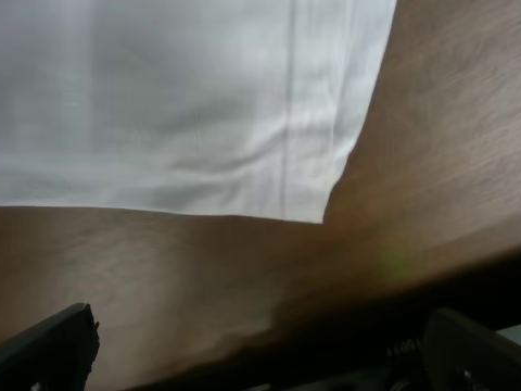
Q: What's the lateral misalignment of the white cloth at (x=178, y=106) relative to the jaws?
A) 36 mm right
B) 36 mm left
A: B) 36 mm left
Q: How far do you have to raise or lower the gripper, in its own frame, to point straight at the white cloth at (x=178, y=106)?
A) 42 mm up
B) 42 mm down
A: A) 42 mm up
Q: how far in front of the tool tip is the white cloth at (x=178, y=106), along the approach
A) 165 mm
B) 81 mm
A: B) 81 mm
